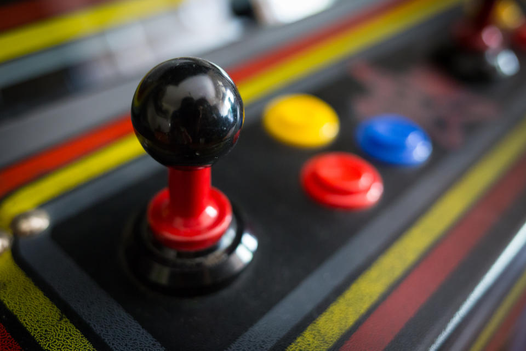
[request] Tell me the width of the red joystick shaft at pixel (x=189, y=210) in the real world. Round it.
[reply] about 0.03 meters
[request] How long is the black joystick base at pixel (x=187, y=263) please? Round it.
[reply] about 0.04 meters
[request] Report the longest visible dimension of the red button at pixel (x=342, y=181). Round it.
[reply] about 0.03 meters
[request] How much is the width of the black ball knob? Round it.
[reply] about 0.03 meters
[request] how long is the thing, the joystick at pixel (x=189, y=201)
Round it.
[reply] about 0.08 meters
